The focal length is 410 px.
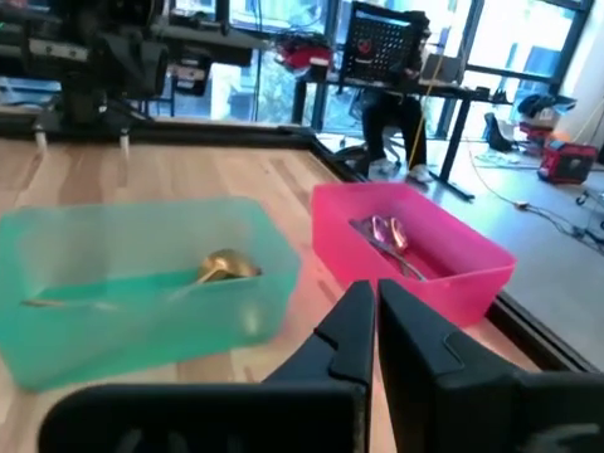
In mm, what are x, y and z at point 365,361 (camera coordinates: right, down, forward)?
(10, 21, 63)

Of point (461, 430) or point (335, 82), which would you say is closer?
point (461, 430)

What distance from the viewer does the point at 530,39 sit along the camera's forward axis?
4.506 m

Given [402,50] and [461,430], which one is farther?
[402,50]

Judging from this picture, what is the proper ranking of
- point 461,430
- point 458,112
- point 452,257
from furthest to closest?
1. point 458,112
2. point 452,257
3. point 461,430

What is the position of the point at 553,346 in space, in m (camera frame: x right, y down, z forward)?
(0.213, 0.102, 0.329)

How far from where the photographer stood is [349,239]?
365 millimetres

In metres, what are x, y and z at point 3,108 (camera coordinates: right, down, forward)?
(-0.480, -0.190, 0.698)

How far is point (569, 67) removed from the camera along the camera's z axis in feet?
15.736

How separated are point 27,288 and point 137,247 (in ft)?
0.268

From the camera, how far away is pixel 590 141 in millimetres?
5047

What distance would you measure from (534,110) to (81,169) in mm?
5635

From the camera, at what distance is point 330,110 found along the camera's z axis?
3920mm

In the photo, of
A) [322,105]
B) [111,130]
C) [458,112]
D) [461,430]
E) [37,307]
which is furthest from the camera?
[322,105]

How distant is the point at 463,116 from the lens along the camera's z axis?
11.023 feet

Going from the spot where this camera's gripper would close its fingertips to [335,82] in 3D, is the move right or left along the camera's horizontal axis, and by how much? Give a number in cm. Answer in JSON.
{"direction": "right", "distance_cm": 18.7}

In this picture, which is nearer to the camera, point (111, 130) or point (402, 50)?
point (111, 130)

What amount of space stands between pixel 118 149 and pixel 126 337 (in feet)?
1.515

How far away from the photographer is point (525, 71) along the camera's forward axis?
4692 millimetres

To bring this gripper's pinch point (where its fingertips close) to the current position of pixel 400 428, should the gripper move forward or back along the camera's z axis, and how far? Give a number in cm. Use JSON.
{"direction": "back", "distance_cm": 3.0}

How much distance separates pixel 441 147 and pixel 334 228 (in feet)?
13.279

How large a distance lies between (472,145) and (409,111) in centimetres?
188.0

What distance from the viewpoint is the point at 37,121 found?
62.8 cm

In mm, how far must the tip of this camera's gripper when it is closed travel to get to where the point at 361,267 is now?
246

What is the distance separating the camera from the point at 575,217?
320.2cm

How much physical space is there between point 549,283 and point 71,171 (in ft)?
7.862

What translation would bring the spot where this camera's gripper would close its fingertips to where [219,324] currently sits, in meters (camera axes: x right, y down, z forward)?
(-0.075, 0.047, 0.176)
